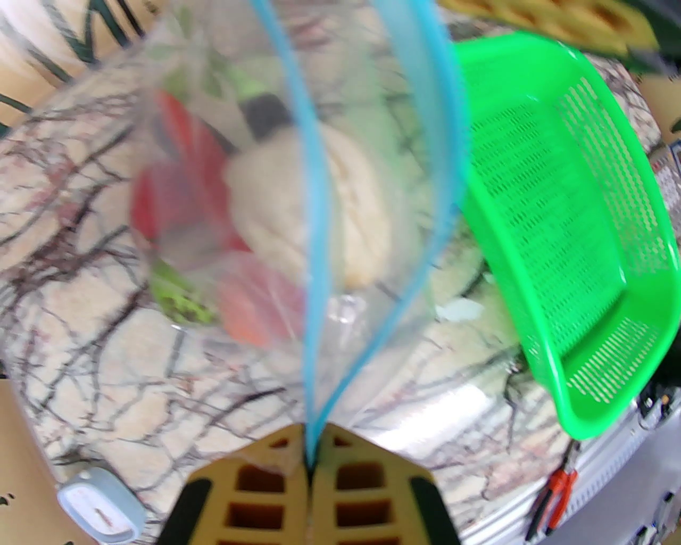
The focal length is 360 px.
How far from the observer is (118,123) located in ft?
1.073

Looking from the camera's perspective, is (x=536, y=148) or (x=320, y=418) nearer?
(x=320, y=418)

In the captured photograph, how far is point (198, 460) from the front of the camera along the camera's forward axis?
291mm

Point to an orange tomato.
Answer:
(249, 313)

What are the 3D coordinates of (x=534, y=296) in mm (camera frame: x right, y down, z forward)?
(161, 25, 214)

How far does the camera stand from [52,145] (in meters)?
0.325

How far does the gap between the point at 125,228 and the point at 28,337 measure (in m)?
0.187

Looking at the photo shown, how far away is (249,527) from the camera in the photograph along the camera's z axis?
0.060m

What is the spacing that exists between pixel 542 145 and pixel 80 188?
1.712ft

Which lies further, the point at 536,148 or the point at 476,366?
the point at 536,148

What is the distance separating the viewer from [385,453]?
0.070 m

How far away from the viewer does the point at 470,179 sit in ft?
0.729

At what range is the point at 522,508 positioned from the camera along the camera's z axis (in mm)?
282

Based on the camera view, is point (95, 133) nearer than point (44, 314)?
No

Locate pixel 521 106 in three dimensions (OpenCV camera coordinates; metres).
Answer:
(0.250, -0.183, 0.330)

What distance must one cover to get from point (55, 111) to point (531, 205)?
57.9 cm

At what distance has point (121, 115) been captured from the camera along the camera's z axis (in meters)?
0.328

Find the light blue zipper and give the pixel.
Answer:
(314,213)

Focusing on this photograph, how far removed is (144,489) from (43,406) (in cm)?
15.3
